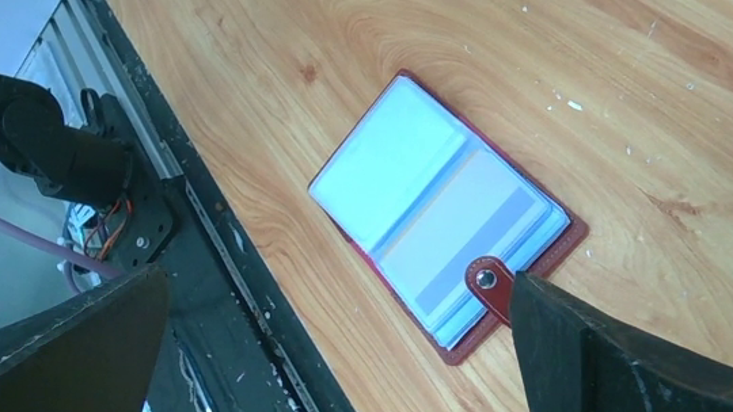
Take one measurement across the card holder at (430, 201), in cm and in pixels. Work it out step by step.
Real size ~ 10.0 cm
Edge pixels: (383, 279), (498, 148)
Size in the image = sqrt((498 - 383)**2 + (279 - 148)**2) = 174 px
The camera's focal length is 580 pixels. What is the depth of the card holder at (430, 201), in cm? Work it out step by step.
Distance = focal length * real size / size in the image = 580 * 10.0 / 174 = 33.3 cm
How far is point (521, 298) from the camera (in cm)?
13.7
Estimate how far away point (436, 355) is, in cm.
32.2
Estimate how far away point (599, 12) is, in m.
0.31
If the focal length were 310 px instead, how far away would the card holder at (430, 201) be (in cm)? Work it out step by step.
Distance = focal length * real size / size in the image = 310 * 10.0 / 174 = 17.8 cm
